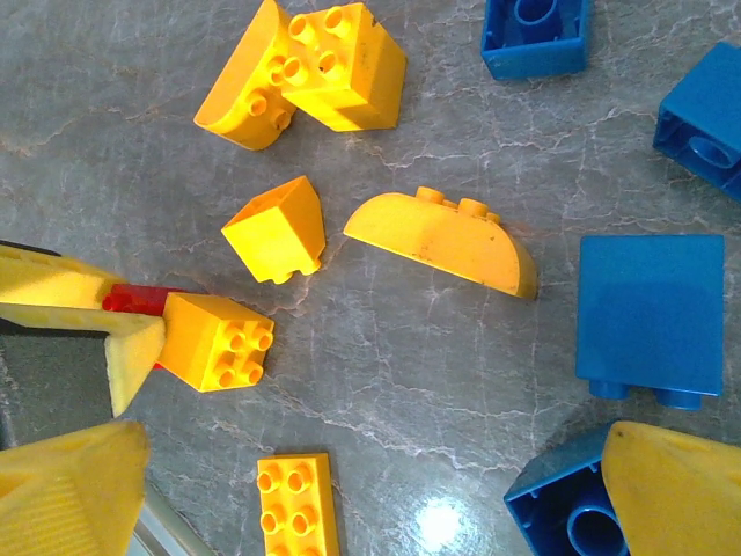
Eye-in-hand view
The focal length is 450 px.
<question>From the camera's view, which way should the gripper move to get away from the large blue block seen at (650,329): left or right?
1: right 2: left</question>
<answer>2: left</answer>
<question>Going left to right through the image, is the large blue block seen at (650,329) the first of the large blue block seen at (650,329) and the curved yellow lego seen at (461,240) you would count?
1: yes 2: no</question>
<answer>2: no</answer>
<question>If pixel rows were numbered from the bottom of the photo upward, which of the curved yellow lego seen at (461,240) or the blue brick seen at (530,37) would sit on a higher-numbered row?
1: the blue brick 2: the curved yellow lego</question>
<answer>1: the blue brick</answer>
